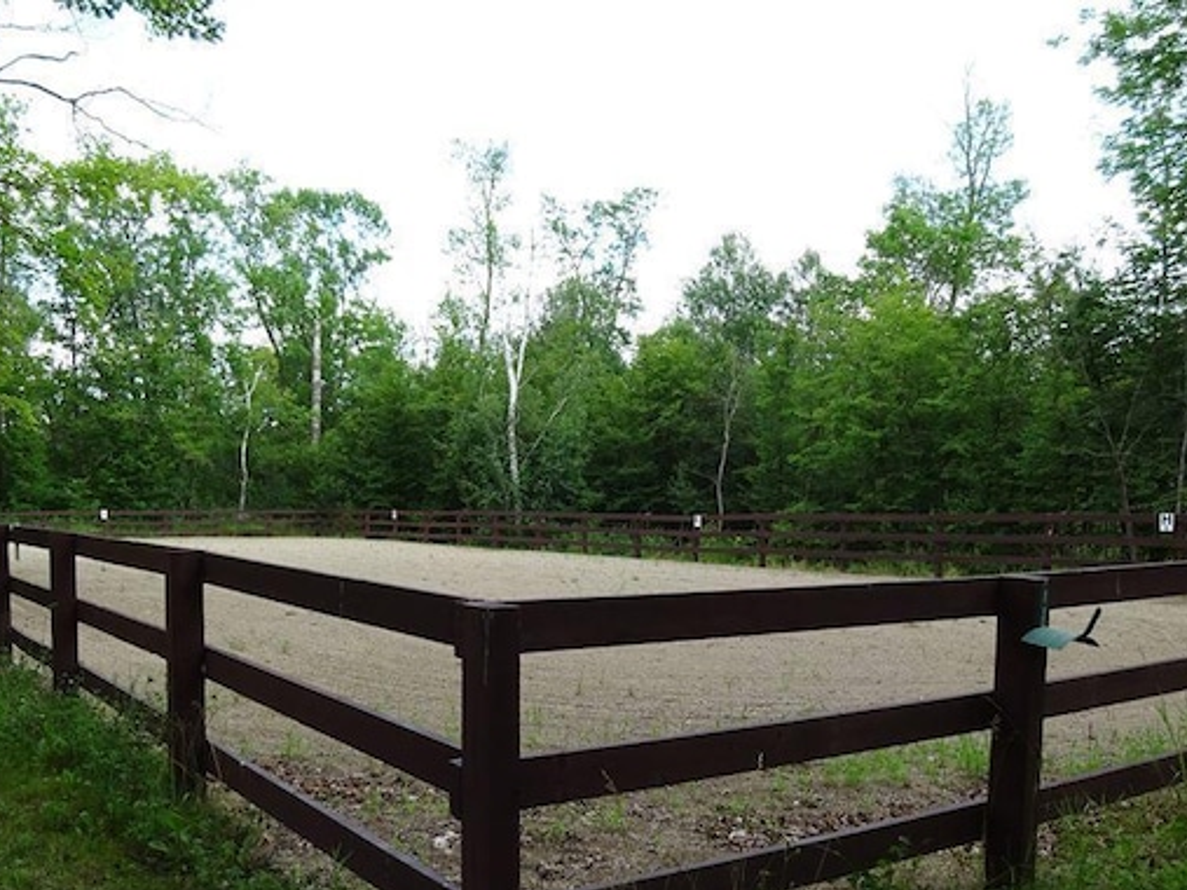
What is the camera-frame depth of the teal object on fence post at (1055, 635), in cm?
306.6
